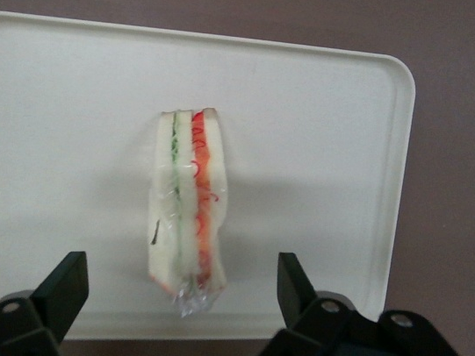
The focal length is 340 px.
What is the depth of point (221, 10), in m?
0.287
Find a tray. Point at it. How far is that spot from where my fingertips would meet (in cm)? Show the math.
Where the fingertips would meet: at (185, 259), depth: about 16.3 cm
Tray: at (61, 97), depth: about 27.6 cm
Ahead = object depth - fingertip depth = 27.6 - 16.3 = 11.3 cm
Right of the fingertips: about -10.9 cm
Down from the fingertips: about -9.5 cm
Total distance = sqrt(ahead^2 + right^2 + down^2) = sqrt(11.3^2 + (-10.9)^2 + (-9.5)^2) = 18.4 cm
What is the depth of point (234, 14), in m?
0.288
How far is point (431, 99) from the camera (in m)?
0.321
